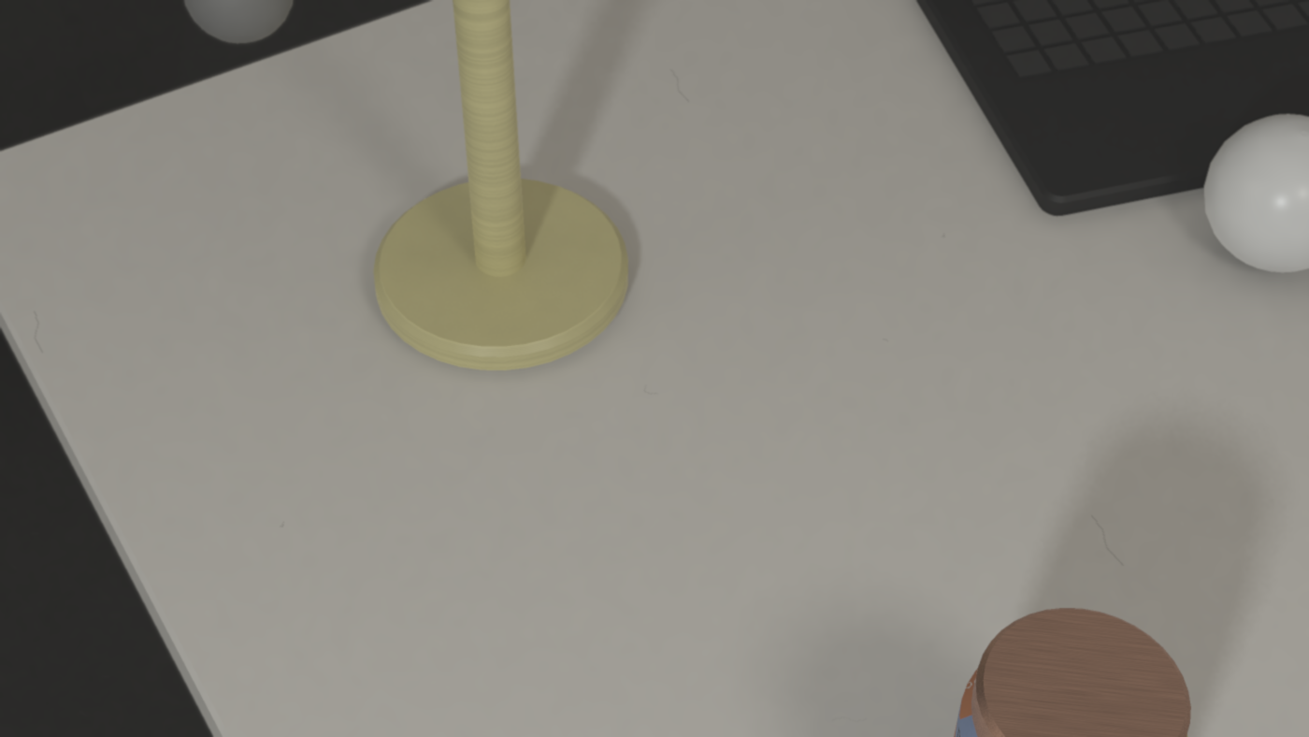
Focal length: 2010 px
The direct distance between the ball at pixel (1263, 194) and the point at (601, 202) works out to 28.3 centimeters.
Measured from the camera, the ball at pixel (1263, 194) is 82.4 centimeters away.
Looking through the camera, the point at (140, 568) is about 75.9 centimeters away.
From the camera's viewpoint, the closer of the point at (356, 270) and the point at (235, 618) is the point at (235, 618).
Along the camera's viewing axis, the point at (601, 202) is 89.6 centimeters out.
From the viewpoint of this photo, the point at (999, 103) is 92.4 centimeters away.
